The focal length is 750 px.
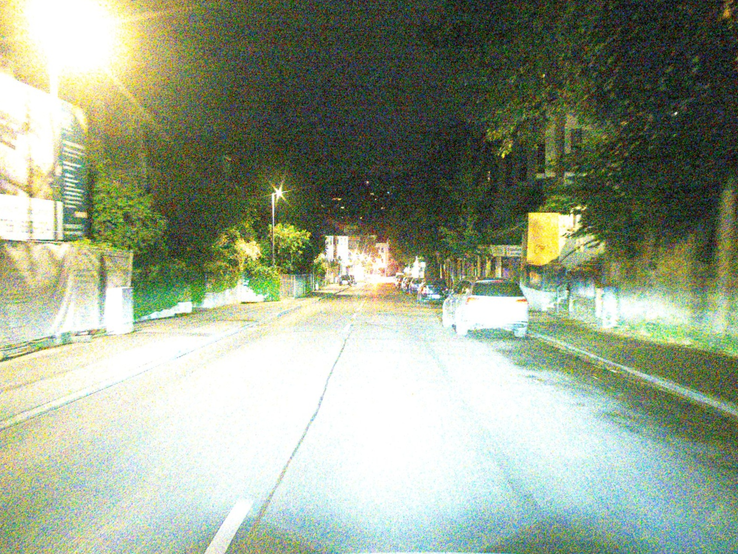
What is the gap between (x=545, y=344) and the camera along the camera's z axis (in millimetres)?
17086

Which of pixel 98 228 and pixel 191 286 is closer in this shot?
pixel 98 228

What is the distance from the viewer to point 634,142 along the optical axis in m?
15.6

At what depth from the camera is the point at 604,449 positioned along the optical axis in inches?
264

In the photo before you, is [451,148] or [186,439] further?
[451,148]

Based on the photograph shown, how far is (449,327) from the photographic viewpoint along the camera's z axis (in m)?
22.0

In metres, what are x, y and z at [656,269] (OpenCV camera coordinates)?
(6.58, -0.16, 17.04)

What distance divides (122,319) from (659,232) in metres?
12.4

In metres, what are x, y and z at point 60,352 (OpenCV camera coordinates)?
(-5.69, 1.34, 14.17)

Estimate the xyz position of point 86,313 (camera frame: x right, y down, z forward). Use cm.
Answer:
(-617, 77, 1673)

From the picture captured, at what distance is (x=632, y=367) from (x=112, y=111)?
31109mm

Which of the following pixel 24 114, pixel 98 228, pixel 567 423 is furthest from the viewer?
pixel 98 228

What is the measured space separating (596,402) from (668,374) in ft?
8.46

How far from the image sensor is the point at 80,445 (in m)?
7.11

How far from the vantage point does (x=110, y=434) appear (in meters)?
7.56

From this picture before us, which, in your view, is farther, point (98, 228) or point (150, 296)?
point (150, 296)

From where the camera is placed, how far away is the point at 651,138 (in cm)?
1498

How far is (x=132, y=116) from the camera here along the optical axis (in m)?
37.8

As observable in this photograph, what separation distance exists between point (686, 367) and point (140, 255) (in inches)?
653

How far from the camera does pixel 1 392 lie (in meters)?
9.90

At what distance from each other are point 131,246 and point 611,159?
42.2 feet

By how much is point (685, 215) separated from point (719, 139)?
1744 mm

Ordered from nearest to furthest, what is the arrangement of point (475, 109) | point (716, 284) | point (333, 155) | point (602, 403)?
1. point (602, 403)
2. point (716, 284)
3. point (475, 109)
4. point (333, 155)
